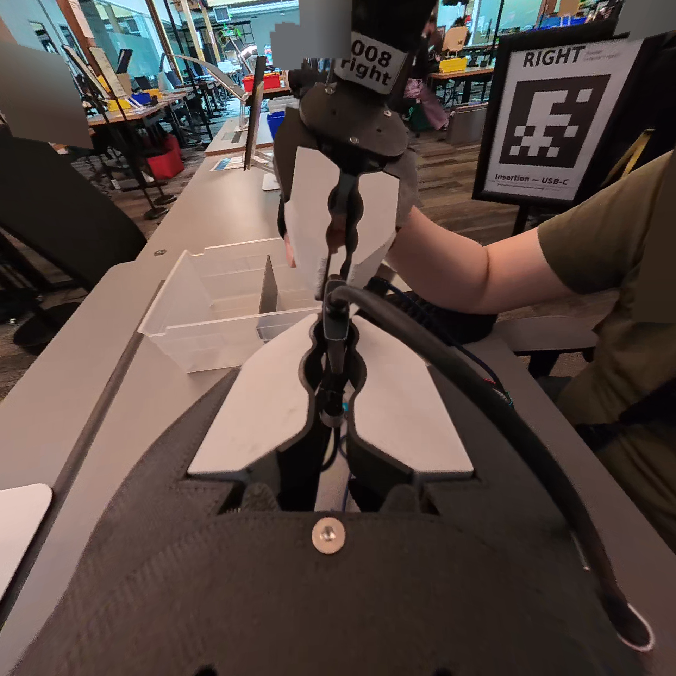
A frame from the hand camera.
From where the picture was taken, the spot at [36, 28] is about 4386 mm away.
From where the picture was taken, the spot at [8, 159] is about 713 mm away.
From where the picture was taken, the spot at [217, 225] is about 908 mm away.
